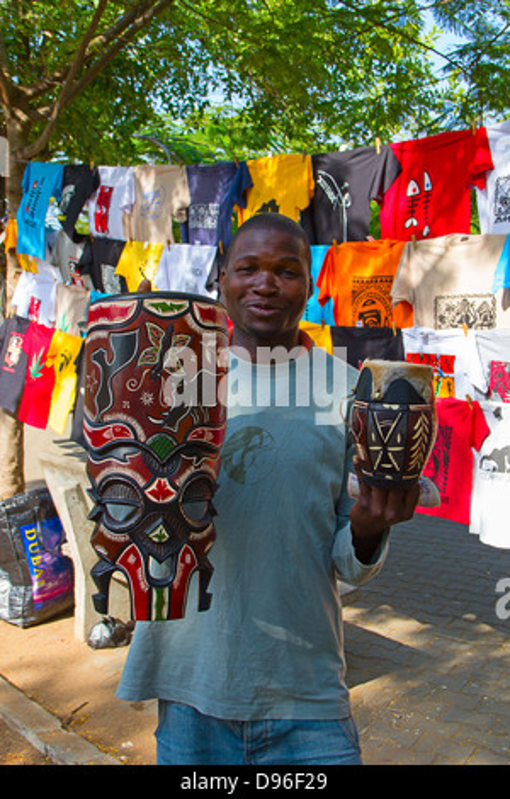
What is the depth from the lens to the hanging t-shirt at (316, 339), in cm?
422.3
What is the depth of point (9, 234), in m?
5.562
